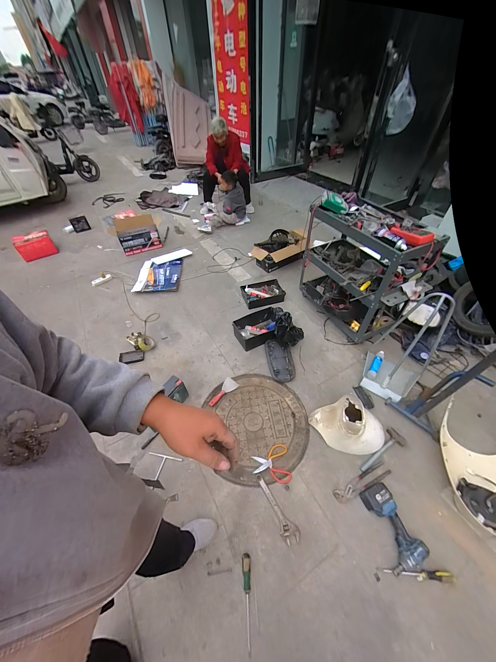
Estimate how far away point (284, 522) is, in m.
1.048
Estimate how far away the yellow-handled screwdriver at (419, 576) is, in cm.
91.6
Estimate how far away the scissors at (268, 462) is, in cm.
117.5
